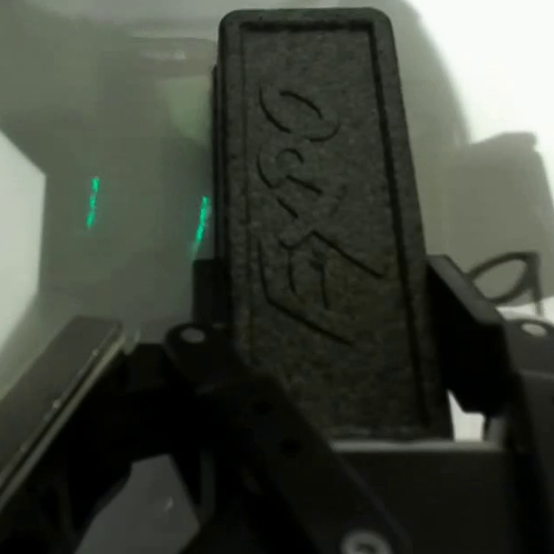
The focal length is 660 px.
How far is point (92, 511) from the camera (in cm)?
11.2
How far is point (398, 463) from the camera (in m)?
0.09
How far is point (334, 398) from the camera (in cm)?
13.9
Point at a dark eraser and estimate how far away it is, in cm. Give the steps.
Pixel: (317, 224)
Edge pixels: (218, 241), (419, 212)
Span in pixels = √((419 − 218)² + (241 − 212)²) = 203 px
True span ≈ 4.8 cm
Distance = focal length × true span / span in pixels = 660 × 4.8 / 203 = 15.6 cm
